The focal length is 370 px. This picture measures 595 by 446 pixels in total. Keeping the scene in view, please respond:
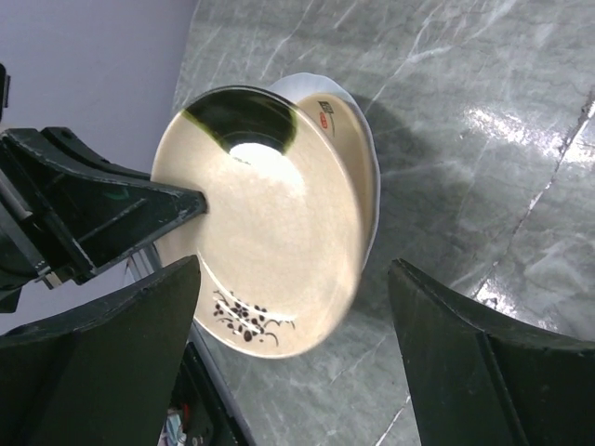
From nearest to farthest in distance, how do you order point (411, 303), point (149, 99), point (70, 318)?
point (70, 318) → point (411, 303) → point (149, 99)

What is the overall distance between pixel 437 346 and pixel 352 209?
0.079 m

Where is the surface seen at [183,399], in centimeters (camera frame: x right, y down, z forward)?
(-14.7, 21.6, 44.0)

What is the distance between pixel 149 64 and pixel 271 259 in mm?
451

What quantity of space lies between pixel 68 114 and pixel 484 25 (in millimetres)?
532

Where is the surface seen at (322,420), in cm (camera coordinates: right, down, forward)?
(1.4, 15.5, 28.1)

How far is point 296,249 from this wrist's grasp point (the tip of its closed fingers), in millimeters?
54

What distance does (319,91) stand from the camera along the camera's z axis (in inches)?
9.28

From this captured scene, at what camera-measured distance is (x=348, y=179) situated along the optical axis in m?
0.160

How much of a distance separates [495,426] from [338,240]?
0.115 m

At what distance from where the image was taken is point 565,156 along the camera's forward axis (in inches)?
6.57

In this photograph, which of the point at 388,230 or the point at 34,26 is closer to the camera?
the point at 388,230

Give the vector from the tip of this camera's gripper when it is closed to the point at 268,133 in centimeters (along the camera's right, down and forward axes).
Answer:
(-1.4, -6.5, 4.5)

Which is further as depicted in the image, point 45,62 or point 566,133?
point 45,62

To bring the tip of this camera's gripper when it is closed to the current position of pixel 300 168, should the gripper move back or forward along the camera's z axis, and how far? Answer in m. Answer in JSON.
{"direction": "forward", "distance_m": 0.040}

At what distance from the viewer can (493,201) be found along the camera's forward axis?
0.626 ft

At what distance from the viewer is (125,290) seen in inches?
4.12

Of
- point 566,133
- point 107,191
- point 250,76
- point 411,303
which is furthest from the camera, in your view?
point 250,76

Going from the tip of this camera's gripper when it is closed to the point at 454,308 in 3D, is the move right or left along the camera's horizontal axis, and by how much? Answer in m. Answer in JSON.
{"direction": "right", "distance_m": 0.043}

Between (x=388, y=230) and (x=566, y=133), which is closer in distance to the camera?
(x=566, y=133)

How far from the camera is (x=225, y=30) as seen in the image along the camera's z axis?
427mm

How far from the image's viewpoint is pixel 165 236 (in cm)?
24.2

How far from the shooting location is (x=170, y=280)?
11.9cm

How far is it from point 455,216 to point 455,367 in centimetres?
13.9

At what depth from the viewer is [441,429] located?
0.297 ft

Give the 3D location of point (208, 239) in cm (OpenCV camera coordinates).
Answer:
(-6.2, 1.2, 23.8)

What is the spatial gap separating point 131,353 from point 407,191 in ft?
0.603
